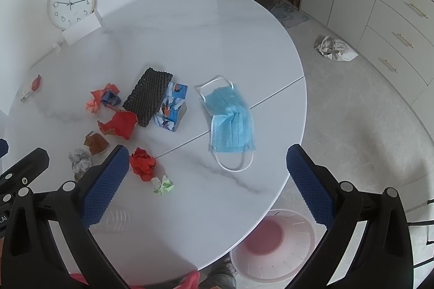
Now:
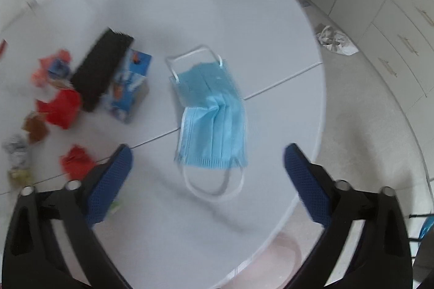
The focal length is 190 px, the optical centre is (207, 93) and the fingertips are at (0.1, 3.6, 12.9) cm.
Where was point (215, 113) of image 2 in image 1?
[231, 118]
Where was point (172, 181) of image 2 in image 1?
[208, 163]
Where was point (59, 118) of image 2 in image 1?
[122, 132]
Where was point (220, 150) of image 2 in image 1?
[237, 141]
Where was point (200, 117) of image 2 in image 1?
[222, 121]
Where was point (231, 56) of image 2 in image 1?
[238, 80]
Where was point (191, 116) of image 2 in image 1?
[217, 121]
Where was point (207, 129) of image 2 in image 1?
[227, 128]
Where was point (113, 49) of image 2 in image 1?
[158, 83]
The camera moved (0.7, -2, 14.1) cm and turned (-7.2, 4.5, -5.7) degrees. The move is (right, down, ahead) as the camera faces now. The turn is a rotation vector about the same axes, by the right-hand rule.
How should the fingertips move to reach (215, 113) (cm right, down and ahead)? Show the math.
Same point in image 1: (231, 118)
Lens distortion: small
Without the rotation = (231, 118) rotated by (7.2, -4.5, 5.7) degrees = (214, 95)
Parallax in y = 95 - 113 = -18 px
Pixels from centre = 95 - 93 = 2 px
Depth = (focal length · move down - pixels from centre · move ahead) / parallax = (190 · (-2) - 2 · 14.1) / (-18) = (-380 - 28.2) / (-18) = -408.2 / (-18) = 22.7 cm
Right of the camera = (x - centre x) · depth / focal length = (215 - 207) · 22.7 / 190 = 1.0 cm
Down from the camera = (y - centre y) · depth / focal length = (113 - 93) · 22.7 / 190 = 2.4 cm
Offset = (right, down, depth) - fingertips = (1.0, 2.4, 22.7) - (0.1, 3.6, 12.9) = (0.9, -1.2, 9.8) cm
Between the fingers? no
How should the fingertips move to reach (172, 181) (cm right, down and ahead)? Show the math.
Same point in image 1: (208, 163)
Lens distortion: significant, but it mostly cancels in the depth
Without the rotation = (208, 163) rotated by (7.2, -4.5, 5.7) degrees = (188, 136)
Parallax in y = 136 - 181 = -45 px
Pixels from centre = 136 - 93 = 43 px
Depth = (focal length · move down - pixels from centre · move ahead) / parallax = (190 · (-2) - 43 · 14.1) / (-45) = (-380 - 606.3) / (-45) = -986.3 / (-45) = 21.9 cm
Right of the camera ≈ -4.4 cm
Down from the camera ≈ 11.1 cm
Offset = (right, down, depth) - fingertips = (-4.4, 11.1, 21.9) - (0.1, 3.6, 12.9) = (-4.5, 7.5, 9.0) cm
Between the fingers? no
